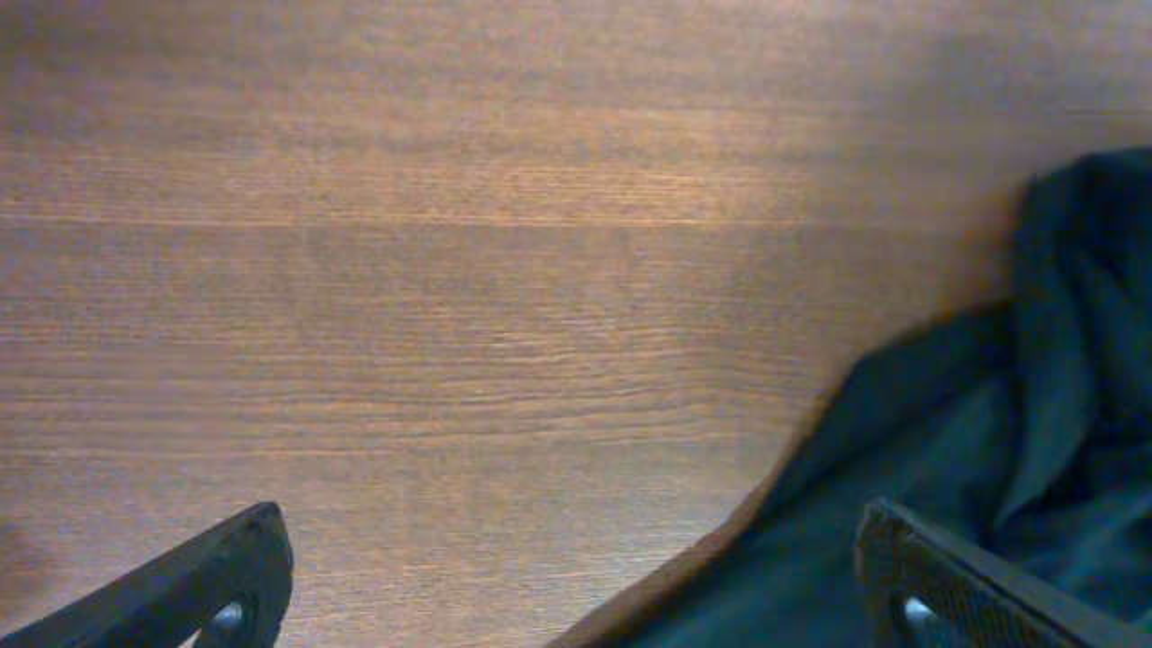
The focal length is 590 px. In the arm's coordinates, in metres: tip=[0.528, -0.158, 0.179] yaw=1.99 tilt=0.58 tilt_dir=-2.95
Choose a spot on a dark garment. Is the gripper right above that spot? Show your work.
Dark garment: pixel (985, 425)
Going straight down, the gripper lands at: (517, 436)
Error right in the picture ≈ 0.249 m
Error up in the picture ≈ 0.004 m
Picture right, in the arm's axes = (cos(yaw), sin(yaw)) = (cos(1.99), sin(1.99)) = (-0.407, 0.913)
Picture up, in the arm's axes = (-sin(yaw), cos(yaw)) = (-0.913, -0.407)
Move = error right × picture right + error up × picture up = 0.249 × (-0.407, 0.913) + 0.004 × (-0.913, -0.407) = (-0.105, 0.226) m
Target = tip + move = (0.528, -0.158) + (-0.105, 0.226) = (0.423, 0.068) m
Length of the move = √((-0.105)² + 0.226²) = 0.249 m
Lined up (within 0.02 m)? 0.249 ≥ 0.02, so no
